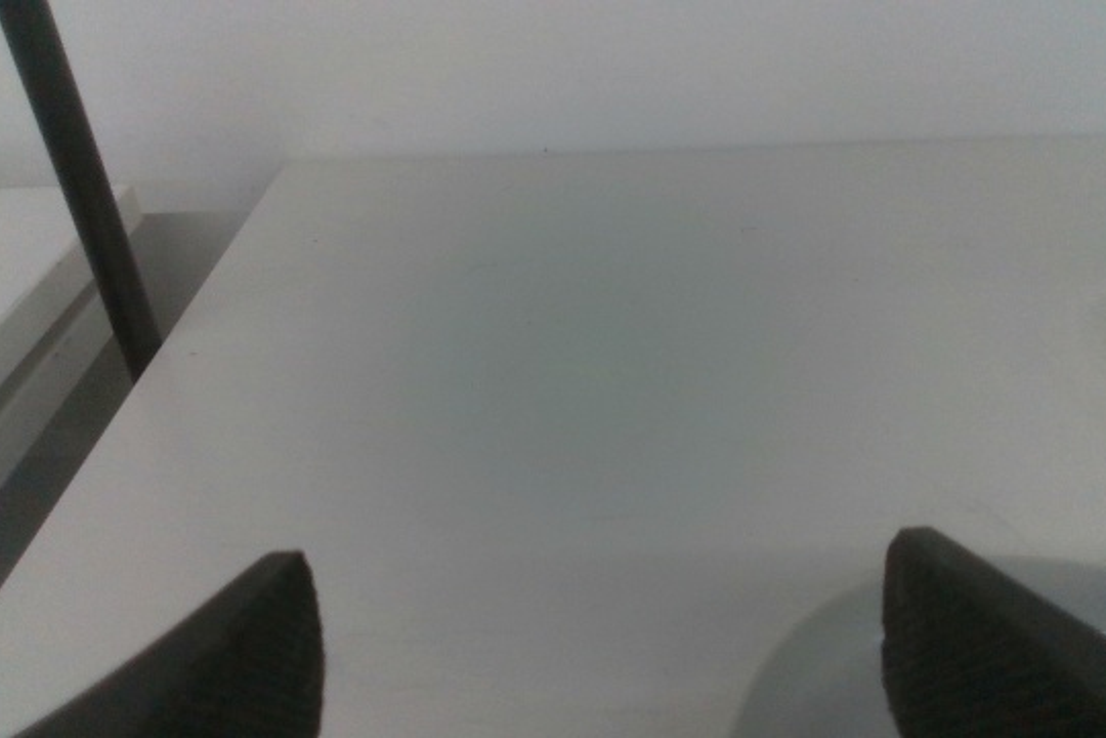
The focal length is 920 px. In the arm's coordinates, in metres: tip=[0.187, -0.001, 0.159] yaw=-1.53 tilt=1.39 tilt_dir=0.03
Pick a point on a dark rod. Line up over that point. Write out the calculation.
Dark rod: pixel (113, 265)
Where the gripper would land: below the image
Offset right in the image ≈ -0.217 m
Offset up in the image ≈ 0.309 m
Image right, in the arm's axes = (cos(yaw), sin(yaw)) = (cos(-1.53), sin(-1.53)) = (0.041, -0.999)
Image up, in the arm's axes = (-sin(yaw), cos(yaw)) = (0.999, 0.041)
Move = offset right × image right + offset up × image up = -0.217 × (0.041, -0.999) + 0.309 × (0.999, 0.041) = (0.300, 0.229) m
New position = tip + move = (0.187, -0.001) + (0.300, 0.229) = (0.487, 0.228) m
Distance to move = √(0.300² + 0.229²) = 0.377 m
Lined up already (within 0.02 m)? 0.377 ≥ 0.02, so no
